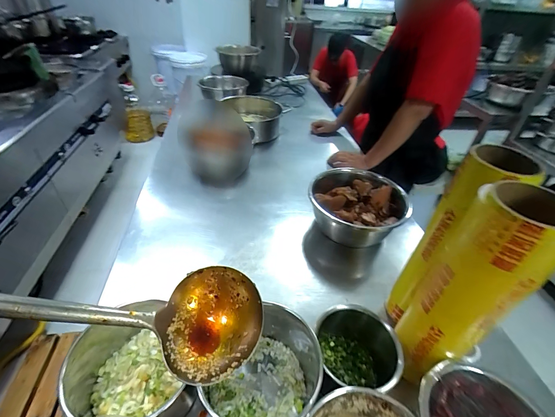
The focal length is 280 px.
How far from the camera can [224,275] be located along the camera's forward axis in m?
0.358

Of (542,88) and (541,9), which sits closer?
(542,88)

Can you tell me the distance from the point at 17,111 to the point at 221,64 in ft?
3.197

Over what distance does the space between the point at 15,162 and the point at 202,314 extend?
4.105 feet

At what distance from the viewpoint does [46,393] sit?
107.6 cm

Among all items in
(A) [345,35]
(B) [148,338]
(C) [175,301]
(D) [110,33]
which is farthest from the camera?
(A) [345,35]

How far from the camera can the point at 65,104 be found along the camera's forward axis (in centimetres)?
133.2

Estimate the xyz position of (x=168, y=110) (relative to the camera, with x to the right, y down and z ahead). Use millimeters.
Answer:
(-940, -844, 2416)

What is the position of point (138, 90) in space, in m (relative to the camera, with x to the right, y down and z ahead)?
(-1.172, -0.995, 2.376)

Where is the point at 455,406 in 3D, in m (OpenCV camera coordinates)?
(0.242, 0.269, 0.382)

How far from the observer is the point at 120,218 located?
7.488ft

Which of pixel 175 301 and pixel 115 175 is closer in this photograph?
pixel 175 301

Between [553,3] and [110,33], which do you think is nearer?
[553,3]

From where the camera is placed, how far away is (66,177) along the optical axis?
1.395 meters

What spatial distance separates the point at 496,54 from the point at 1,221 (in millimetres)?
3086

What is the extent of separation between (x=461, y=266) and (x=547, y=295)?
1.488m

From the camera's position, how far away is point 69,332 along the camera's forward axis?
1.245 m

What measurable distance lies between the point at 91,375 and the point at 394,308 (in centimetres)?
55.8

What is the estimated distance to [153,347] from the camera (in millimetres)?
477

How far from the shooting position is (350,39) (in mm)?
2503

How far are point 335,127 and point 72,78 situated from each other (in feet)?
4.510

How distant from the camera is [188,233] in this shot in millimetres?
2390

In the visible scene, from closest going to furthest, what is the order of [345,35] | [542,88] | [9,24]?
[542,88], [9,24], [345,35]
